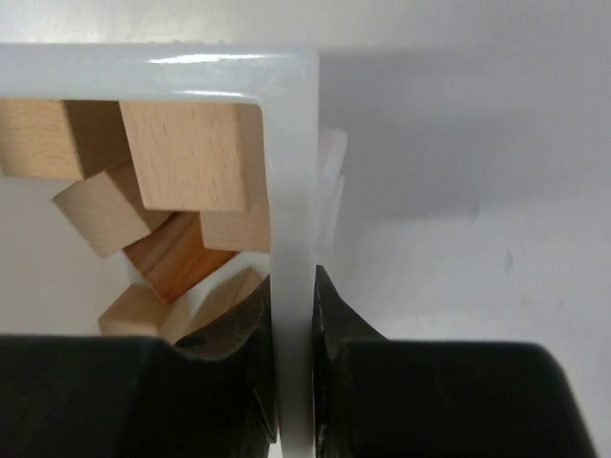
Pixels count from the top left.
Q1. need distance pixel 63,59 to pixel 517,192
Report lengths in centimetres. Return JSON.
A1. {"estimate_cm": 19.3}

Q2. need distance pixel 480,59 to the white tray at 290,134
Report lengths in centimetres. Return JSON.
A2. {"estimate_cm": 12.6}

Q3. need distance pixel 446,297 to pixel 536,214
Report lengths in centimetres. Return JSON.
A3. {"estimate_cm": 6.5}

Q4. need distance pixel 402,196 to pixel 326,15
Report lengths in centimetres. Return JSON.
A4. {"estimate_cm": 8.9}

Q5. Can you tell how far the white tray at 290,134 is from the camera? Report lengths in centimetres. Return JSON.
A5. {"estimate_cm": 8.2}

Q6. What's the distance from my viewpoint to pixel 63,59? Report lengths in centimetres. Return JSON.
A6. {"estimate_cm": 8.0}

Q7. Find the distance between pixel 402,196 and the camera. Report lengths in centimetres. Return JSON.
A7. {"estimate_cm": 18.8}

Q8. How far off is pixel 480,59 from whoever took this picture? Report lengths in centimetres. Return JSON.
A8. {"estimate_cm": 16.5}

